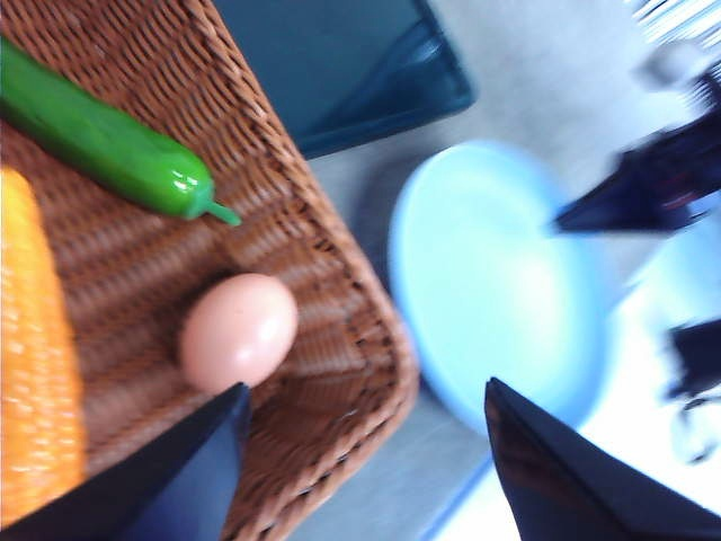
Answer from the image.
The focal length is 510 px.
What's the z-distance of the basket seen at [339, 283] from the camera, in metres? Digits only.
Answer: 0.241
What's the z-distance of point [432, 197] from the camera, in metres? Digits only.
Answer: 0.378
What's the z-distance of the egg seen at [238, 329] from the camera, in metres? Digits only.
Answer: 0.209
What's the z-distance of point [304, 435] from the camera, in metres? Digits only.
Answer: 0.223
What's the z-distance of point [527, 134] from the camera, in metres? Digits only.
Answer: 0.493
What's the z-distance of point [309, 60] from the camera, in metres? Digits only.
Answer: 0.348
